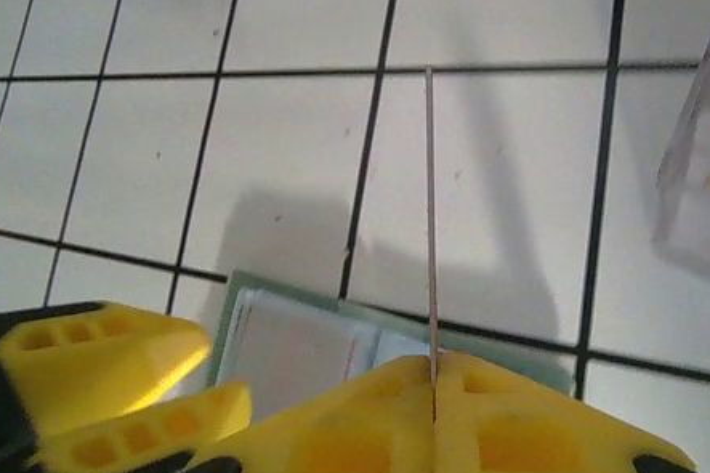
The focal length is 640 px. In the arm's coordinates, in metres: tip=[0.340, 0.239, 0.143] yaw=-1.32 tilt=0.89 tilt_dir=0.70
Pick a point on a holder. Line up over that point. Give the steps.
Holder: pixel (298, 351)
Going straight down, the gripper lands at: (626, 370)
Offset right in the image ≈ -0.132 m
Offset up in the image ≈ 0.009 m
Image right, in the arm's axes = (cos(yaw), sin(yaw)) = (cos(-1.32), sin(-1.32)) = (0.248, -0.969)
Image up, in the arm's axes = (-sin(yaw), cos(yaw)) = (0.969, 0.248)
Move = offset right × image right + offset up × image up = -0.132 × (0.248, -0.969) + 0.009 × (0.969, 0.248) = (-0.024, 0.130) m
New position = tip + move = (0.340, 0.239) + (-0.024, 0.130) = (0.316, 0.369) m
Length of the move = √((-0.024)² + 0.130²) = 0.132 m
Lined up already (within 0.02 m)? 0.132 ≥ 0.02, so no
